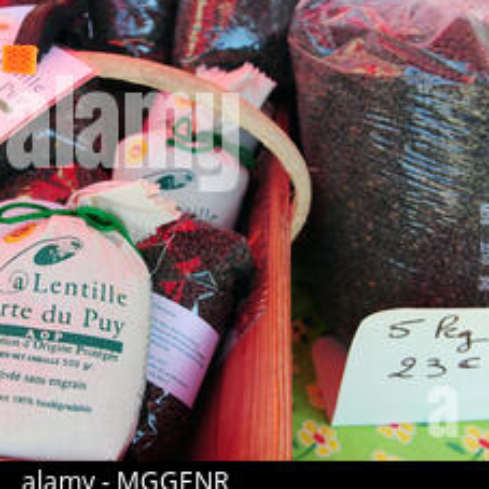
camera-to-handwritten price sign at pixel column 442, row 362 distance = 55 cm
